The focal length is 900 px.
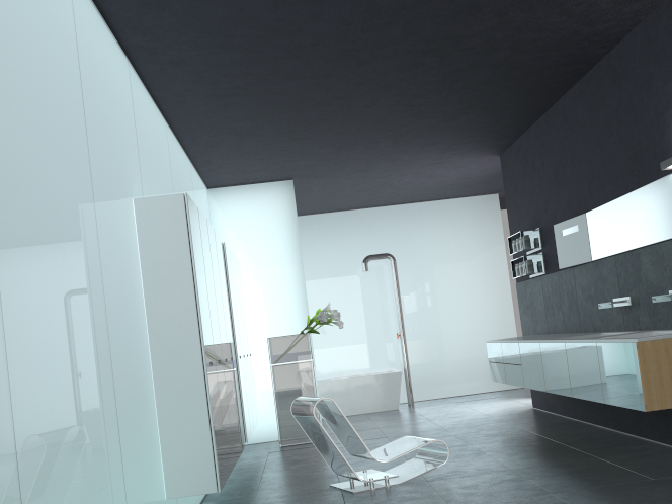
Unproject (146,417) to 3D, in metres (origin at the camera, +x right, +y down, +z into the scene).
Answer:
(-1.29, 1.13, 6.12)

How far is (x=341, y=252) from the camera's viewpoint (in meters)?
17.1

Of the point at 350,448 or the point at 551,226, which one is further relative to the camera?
the point at 551,226

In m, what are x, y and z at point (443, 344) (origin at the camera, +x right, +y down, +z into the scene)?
(2.06, 1.77, 16.99)

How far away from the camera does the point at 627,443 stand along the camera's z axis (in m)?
8.62

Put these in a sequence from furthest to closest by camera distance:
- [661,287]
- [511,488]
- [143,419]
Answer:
1. [661,287]
2. [511,488]
3. [143,419]

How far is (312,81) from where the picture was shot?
27.9 feet

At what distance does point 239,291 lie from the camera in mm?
11454

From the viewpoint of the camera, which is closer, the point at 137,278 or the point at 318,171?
the point at 137,278

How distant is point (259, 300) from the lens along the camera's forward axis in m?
13.1

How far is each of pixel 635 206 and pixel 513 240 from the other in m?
4.13

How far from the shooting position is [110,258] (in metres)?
5.61

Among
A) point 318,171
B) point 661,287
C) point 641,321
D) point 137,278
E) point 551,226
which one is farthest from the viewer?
point 318,171

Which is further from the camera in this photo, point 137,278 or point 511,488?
point 511,488

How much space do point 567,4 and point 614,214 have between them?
248 centimetres

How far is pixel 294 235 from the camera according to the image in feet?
43.4

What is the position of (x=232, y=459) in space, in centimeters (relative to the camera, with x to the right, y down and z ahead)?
(-89, 179, 768)

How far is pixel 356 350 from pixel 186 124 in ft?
27.1

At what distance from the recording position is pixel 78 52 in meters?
5.43

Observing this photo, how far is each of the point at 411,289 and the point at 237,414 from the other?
8.65 m

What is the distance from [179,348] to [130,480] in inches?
55.9

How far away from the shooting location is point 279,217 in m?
13.2

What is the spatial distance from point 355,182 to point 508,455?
6.46 m
